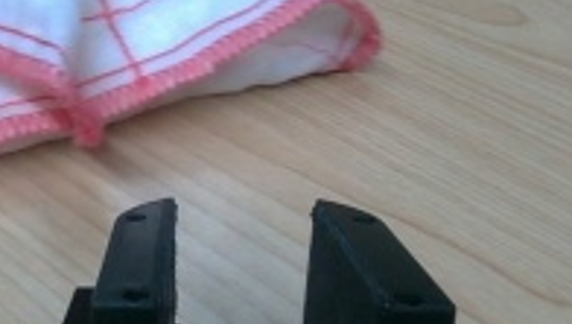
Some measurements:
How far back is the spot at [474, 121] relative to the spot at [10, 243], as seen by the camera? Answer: Roughly 5cm.
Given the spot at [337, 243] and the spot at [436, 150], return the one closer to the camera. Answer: The spot at [337, 243].
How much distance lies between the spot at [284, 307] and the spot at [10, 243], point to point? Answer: Roughly 7cm.
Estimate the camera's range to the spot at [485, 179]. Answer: Roughly 18cm.
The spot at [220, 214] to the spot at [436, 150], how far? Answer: Roughly 6cm.
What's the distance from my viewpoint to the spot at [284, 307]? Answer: Roughly 15cm.
